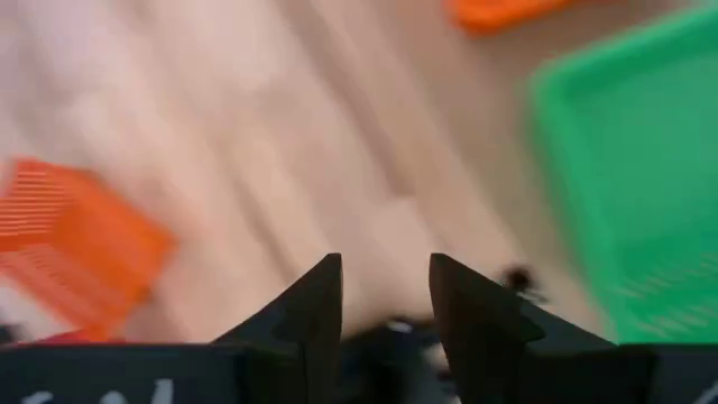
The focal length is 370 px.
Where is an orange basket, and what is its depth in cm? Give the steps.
Pixel: (83, 250)
Endpoints: (30, 294), (109, 191)
Span in the image = sqrt((109 - 30)**2 + (294 - 191)**2) = 130 px
True span ~ 12.2 cm
Depth = focal length * true span / span in the image = 370 * 12.2 / 130 = 34.7 cm
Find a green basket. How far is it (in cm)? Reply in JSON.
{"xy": [626, 95], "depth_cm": 31.0}
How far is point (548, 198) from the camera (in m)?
0.326
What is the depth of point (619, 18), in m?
0.305
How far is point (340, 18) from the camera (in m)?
0.328
